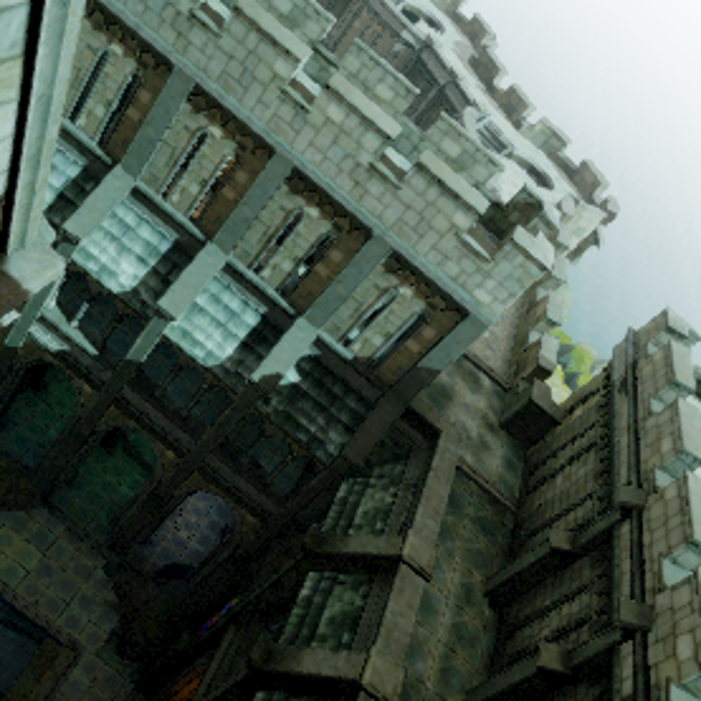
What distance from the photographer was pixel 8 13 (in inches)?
143

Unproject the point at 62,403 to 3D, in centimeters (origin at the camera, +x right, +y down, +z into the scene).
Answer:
(-1066, 195, 2920)

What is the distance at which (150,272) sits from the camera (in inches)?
869

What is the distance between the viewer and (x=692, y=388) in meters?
21.0

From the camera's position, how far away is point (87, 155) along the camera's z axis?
2175 cm

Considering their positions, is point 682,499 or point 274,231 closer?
point 682,499

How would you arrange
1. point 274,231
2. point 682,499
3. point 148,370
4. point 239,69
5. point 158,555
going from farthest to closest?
1. point 158,555
2. point 148,370
3. point 274,231
4. point 239,69
5. point 682,499

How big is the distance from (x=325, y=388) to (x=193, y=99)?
850 centimetres

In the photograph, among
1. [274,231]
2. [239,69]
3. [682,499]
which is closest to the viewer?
[682,499]

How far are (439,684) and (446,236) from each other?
10303 mm

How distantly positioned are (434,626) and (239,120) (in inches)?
514

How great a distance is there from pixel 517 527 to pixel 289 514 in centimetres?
657

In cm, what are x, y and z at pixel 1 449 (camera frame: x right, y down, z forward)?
(-1174, 330, 2649)

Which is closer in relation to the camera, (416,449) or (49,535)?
(416,449)

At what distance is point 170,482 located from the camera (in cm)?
2483

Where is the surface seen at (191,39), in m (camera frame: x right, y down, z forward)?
(-3.88, -7.50, 19.23)

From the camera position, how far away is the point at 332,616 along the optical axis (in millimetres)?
18387

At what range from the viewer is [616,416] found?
22285 millimetres

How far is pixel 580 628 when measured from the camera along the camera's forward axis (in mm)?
17433

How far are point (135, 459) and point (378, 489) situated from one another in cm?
1165

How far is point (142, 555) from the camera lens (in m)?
27.3

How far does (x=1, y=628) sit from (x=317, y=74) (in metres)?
18.4
